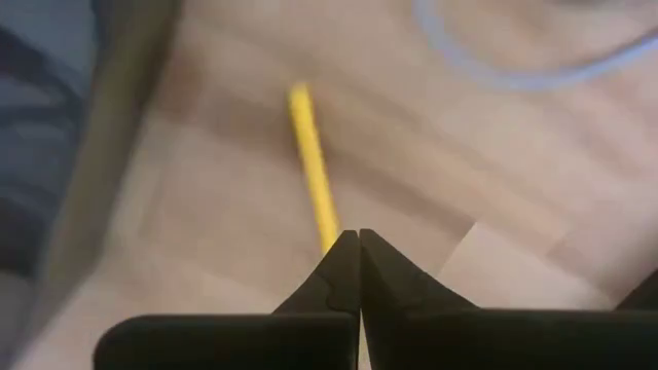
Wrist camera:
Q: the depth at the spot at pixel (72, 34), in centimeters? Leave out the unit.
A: 14
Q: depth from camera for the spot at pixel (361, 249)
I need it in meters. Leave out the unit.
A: 0.09
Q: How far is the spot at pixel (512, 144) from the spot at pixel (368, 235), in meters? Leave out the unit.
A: 0.12
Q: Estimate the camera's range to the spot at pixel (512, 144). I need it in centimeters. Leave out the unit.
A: 17
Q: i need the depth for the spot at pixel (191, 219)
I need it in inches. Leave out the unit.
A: 7
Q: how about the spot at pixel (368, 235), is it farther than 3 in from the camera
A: Yes.
